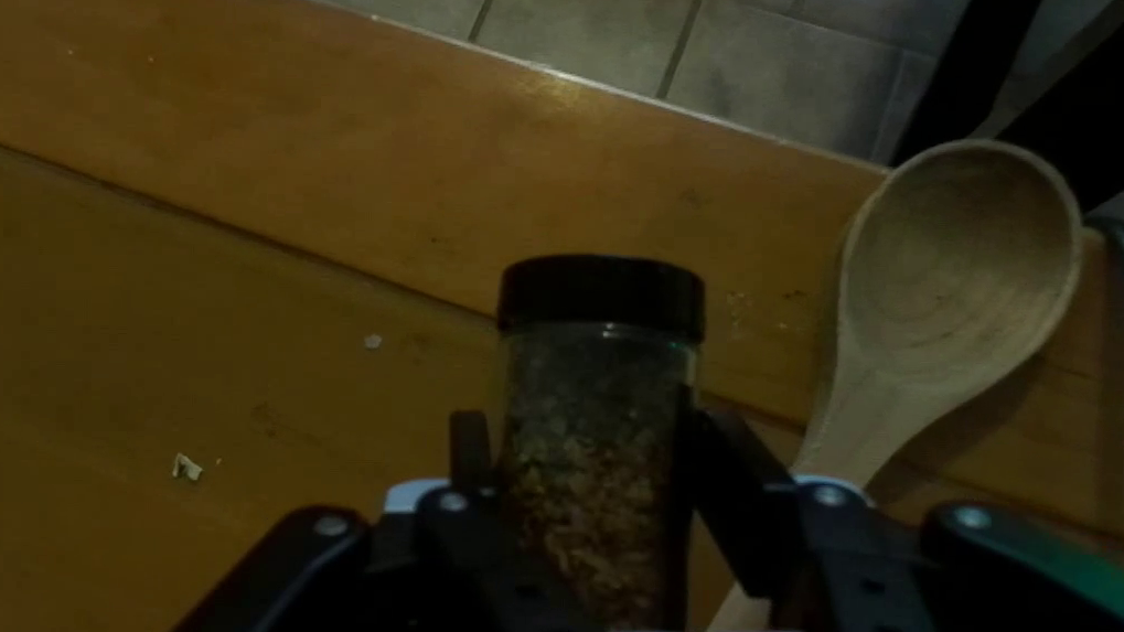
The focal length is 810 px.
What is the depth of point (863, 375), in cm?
20.1
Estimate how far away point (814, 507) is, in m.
0.123
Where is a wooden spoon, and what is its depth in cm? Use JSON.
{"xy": [962, 254], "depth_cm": 21.5}
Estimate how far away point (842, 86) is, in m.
1.238
